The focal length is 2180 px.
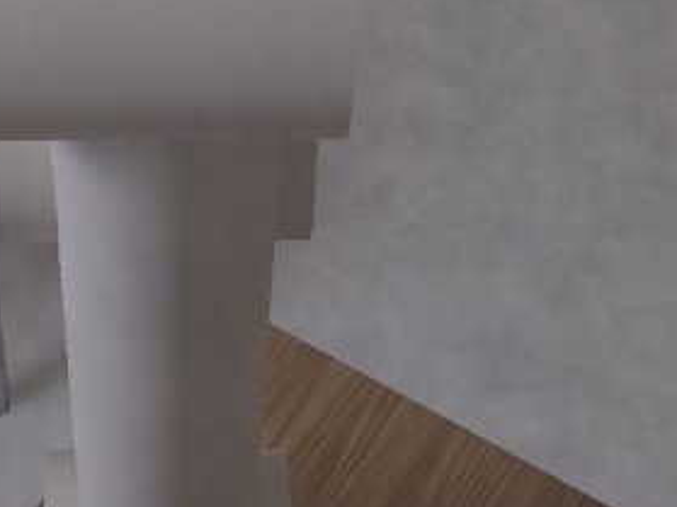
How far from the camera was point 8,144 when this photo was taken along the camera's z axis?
0.799 metres

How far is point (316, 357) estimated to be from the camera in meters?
1.294

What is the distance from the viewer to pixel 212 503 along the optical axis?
0.957m

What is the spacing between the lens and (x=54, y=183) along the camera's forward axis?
80.3 cm

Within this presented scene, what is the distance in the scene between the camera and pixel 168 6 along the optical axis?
0.665 metres

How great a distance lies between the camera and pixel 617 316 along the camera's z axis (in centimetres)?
244.1
